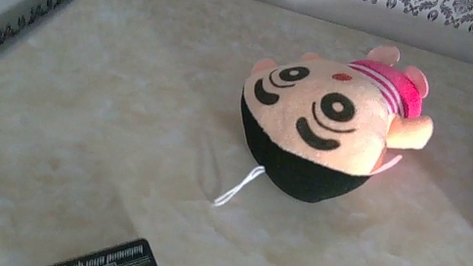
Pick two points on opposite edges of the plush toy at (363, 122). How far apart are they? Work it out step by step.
Real span: about 14.7 cm
Opposite edges: (245, 133), (429, 117)
Apparent span = sqrt((429 - 245)^2 + (133 - 117)^2) = 185 px
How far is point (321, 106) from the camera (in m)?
0.250
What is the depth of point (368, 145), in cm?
24.7
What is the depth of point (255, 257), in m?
0.262
